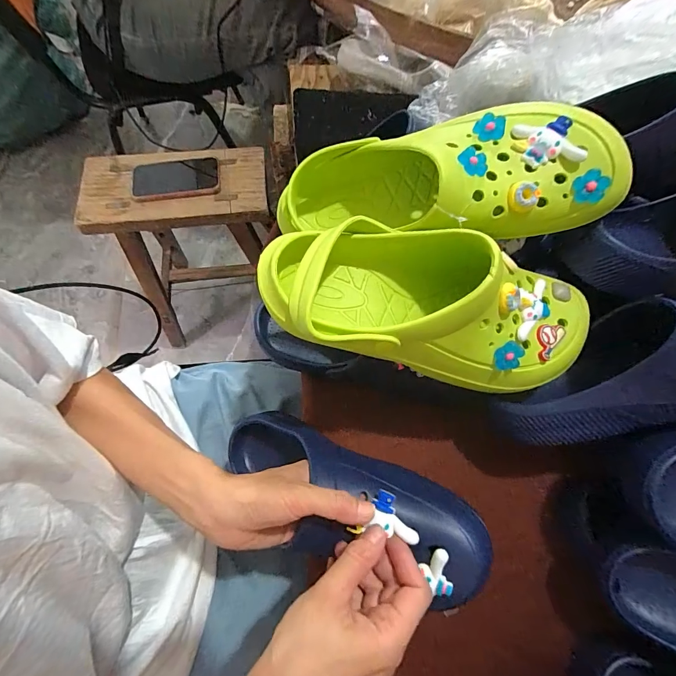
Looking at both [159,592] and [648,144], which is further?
[159,592]

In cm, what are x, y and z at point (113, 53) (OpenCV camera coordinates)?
(-54.4, -69.1, 87.7)

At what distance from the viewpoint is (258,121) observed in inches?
60.96

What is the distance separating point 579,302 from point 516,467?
7.39 inches

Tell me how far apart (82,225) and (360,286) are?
641 millimetres

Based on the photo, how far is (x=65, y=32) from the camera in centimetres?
143.0

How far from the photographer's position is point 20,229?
1279mm

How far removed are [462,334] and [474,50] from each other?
0.391 m

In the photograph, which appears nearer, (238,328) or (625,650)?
(625,650)

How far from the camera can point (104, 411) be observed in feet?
1.006

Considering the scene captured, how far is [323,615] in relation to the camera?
0.227 meters

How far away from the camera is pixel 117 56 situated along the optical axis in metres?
0.880

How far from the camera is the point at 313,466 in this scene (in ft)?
1.044

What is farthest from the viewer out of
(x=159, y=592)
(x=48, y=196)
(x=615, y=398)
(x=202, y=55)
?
(x=48, y=196)

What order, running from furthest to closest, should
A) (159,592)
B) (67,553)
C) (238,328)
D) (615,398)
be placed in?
(238,328), (159,592), (615,398), (67,553)

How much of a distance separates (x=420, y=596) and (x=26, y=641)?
0.241 metres

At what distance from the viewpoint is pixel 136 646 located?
0.351 m

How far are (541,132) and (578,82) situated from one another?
240mm

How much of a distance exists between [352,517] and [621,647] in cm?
28.9

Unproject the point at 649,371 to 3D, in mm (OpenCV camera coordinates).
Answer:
(240, 26, 279)

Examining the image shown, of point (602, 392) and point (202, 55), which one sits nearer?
point (602, 392)

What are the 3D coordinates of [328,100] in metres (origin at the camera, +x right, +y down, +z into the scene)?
(-0.014, -0.336, 0.512)

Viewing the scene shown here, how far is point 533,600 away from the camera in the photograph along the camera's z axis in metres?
0.363
